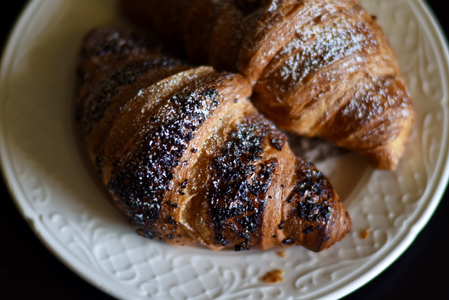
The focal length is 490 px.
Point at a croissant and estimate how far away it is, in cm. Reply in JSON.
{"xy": [196, 154], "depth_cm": 20.5}
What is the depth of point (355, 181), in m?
0.251
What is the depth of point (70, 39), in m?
0.263
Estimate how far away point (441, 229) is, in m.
0.258
